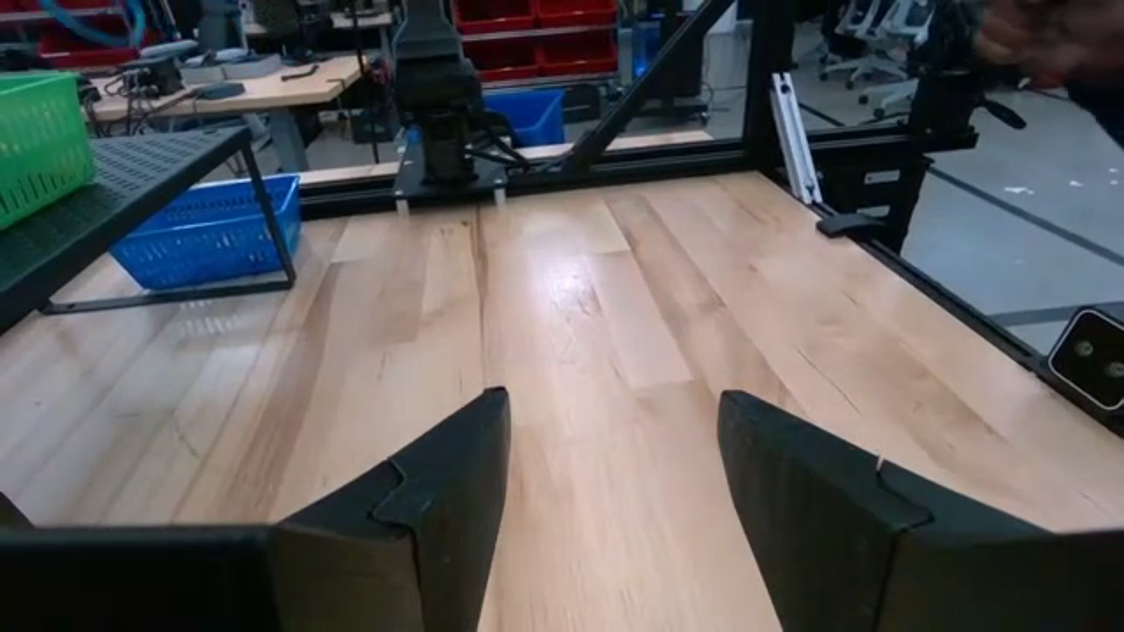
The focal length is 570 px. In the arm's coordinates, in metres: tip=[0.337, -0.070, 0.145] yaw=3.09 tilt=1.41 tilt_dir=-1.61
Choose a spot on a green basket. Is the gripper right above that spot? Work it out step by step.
Green basket: pixel (44, 143)
Going straight down, the gripper lands: below the image
Gap right in the image: about -0.280 m
Gap up in the image: about 0.212 m
Image right, in the arm's axes = (cos(yaw), sin(yaw)) = (cos(3.09), sin(3.09)) = (-0.999, 0.052)
Image up, in the arm's axes = (-sin(yaw), cos(yaw)) = (-0.052, -0.999)
Move = gap right * image right + gap up * image up = -0.280 * (-0.999, 0.052) + 0.212 * (-0.052, -0.999) = (0.269, -0.226) m
Target = tip + move = (0.337, -0.070) + (0.269, -0.226) = (0.606, -0.296) m
Length of the move = sqrt(0.269^2 + (-0.226)^2) = 0.351 m
Lined up (within 0.02 m)? 0.351 >= 0.02, so no
